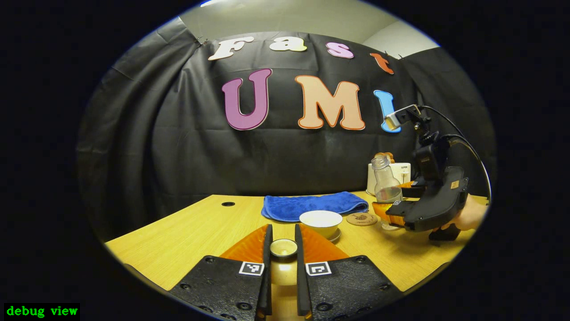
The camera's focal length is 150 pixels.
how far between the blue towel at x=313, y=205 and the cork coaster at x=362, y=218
14.4 centimeters
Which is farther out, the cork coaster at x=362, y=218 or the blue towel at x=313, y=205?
the blue towel
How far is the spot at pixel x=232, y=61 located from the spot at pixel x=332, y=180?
89.1 centimeters
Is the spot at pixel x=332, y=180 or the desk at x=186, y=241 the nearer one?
the desk at x=186, y=241
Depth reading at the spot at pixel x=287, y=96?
57.6 centimeters
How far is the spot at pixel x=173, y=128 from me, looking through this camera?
49.7 centimeters
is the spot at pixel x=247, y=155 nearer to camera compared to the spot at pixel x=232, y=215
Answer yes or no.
no
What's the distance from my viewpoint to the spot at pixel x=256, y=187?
62.0 centimeters
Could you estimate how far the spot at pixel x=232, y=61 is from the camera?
55.9 centimeters
